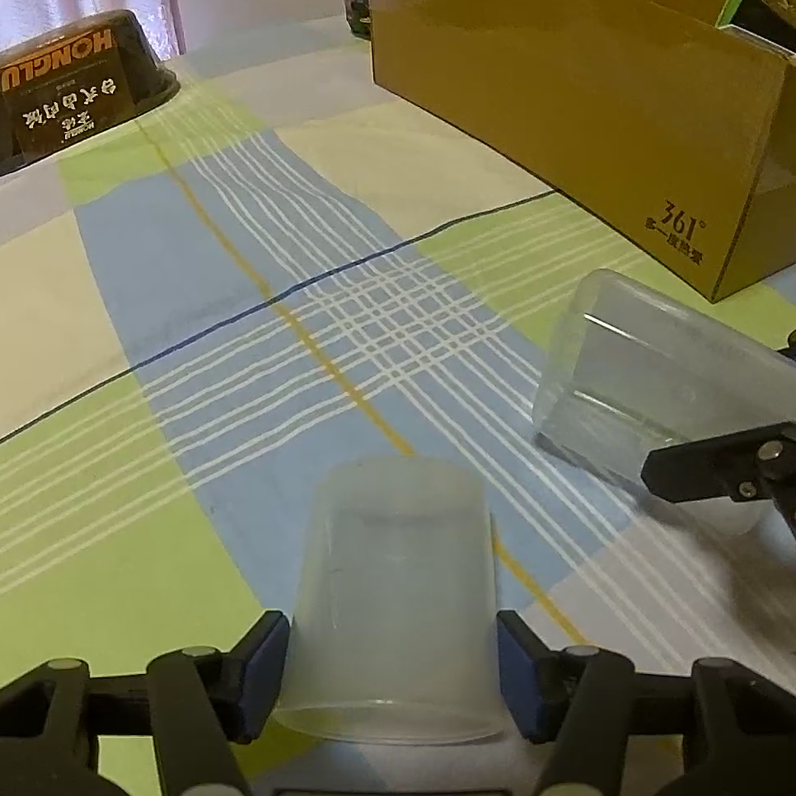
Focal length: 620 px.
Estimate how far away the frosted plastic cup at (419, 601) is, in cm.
14.7
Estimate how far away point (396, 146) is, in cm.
35.0
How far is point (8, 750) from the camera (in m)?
0.060
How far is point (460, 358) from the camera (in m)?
0.239
